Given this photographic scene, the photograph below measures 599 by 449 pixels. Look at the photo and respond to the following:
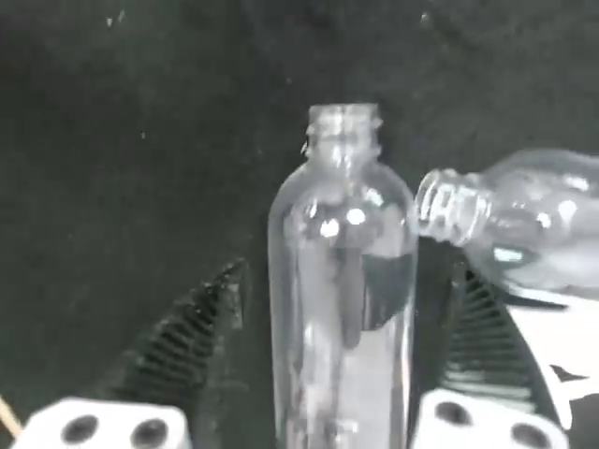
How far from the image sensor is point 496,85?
0.429ft

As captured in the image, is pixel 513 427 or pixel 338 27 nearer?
pixel 513 427

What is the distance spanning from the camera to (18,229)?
0.464 ft

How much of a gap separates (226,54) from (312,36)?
26mm

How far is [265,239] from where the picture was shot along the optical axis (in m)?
0.14

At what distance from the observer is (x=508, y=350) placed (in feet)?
0.30

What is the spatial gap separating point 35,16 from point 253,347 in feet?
0.41

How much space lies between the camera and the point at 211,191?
0.455 ft

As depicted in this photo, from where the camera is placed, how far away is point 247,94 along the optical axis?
131mm

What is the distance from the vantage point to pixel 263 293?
148mm

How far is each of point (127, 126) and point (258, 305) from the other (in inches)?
2.87

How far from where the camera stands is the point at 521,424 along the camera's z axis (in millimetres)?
74

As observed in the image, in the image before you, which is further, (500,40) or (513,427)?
(500,40)

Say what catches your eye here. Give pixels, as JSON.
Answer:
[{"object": "uncapped bottle", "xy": [341, 282]}]

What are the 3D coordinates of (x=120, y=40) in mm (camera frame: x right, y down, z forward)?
(-52, -53, 127)

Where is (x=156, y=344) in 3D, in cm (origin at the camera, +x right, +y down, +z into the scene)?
(-3.1, 2.8, 9.6)

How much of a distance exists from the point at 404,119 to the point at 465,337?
6.8 cm
